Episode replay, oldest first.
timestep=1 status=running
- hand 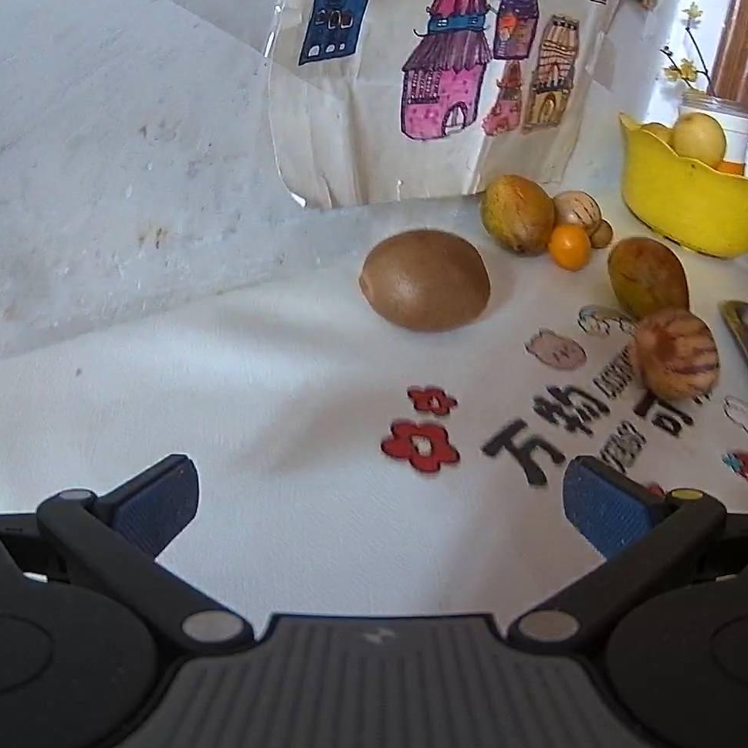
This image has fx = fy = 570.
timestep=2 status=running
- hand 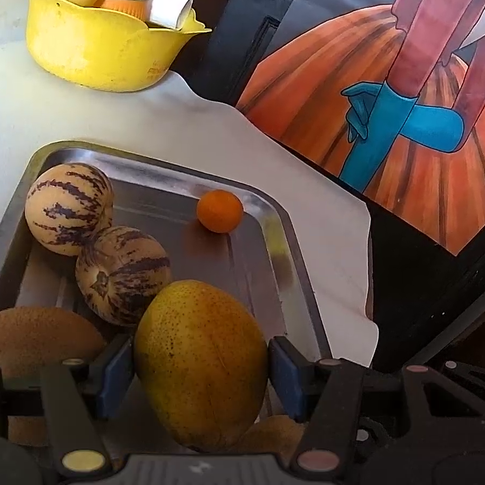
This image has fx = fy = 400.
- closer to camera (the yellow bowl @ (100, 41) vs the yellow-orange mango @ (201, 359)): the yellow-orange mango
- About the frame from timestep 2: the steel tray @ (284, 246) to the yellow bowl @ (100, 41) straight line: 24.5 cm
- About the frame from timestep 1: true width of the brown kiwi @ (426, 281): 6.7 cm
